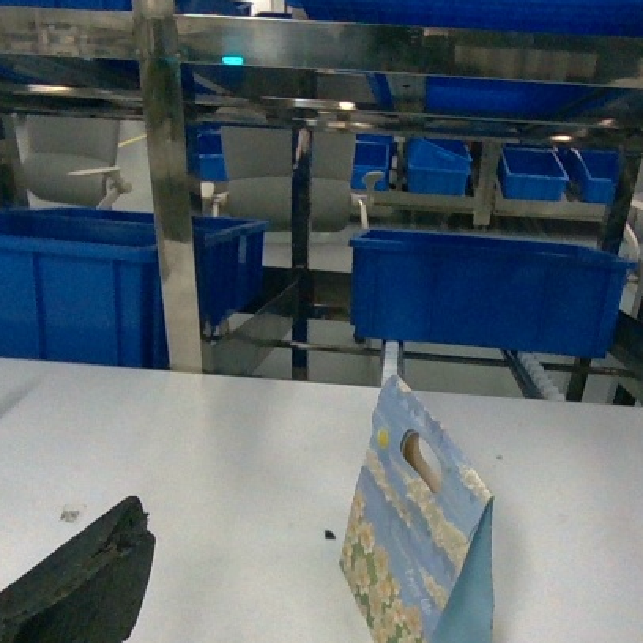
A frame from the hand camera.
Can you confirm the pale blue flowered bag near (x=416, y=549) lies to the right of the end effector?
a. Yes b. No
a. Yes
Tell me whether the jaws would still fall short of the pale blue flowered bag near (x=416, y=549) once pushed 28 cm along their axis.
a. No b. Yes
a. No
